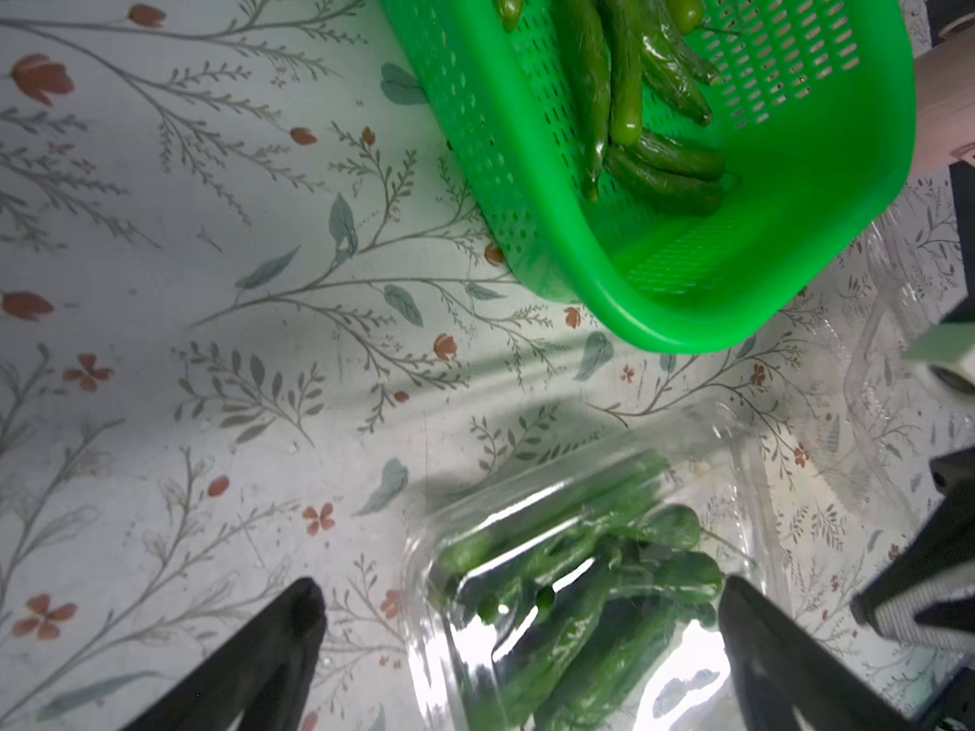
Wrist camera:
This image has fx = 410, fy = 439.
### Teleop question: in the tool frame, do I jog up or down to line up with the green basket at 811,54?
up

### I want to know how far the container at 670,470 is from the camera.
10.3 inches

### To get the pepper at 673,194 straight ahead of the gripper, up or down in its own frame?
up

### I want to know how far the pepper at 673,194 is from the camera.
9.7 inches

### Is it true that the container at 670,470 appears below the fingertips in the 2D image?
no

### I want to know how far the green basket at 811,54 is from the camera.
9.4 inches

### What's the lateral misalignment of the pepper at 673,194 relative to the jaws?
right: 3.7 inches

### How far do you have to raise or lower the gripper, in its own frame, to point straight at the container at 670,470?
down: 3.4 inches

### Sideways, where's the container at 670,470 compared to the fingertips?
right: 3.9 inches

